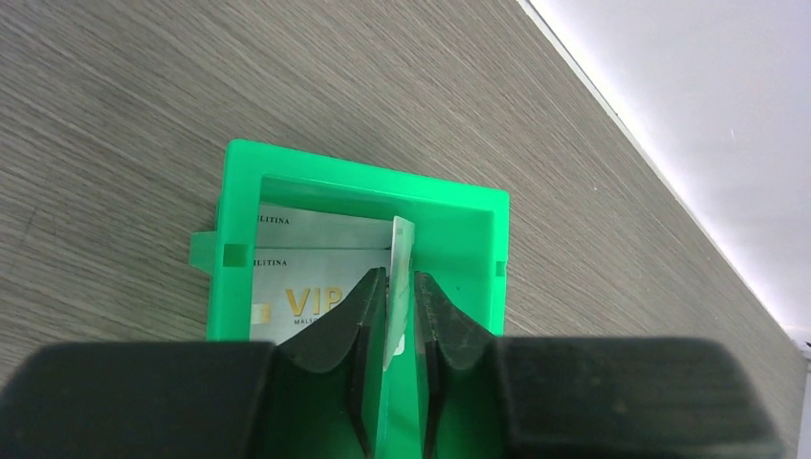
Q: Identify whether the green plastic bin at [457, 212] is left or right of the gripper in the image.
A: Right, I think.
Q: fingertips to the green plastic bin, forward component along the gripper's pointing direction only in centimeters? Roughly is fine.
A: I'd say 4 centimeters.
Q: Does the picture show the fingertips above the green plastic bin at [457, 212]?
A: No.
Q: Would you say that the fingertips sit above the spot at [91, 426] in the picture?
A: Yes.
